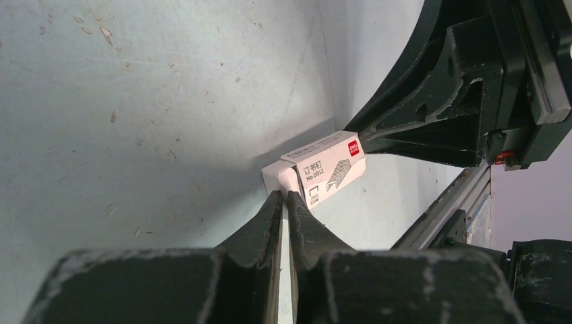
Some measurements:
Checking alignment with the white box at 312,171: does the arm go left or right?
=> The white box at 312,171? right.
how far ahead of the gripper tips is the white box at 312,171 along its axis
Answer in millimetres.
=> About 14 mm, forward only.
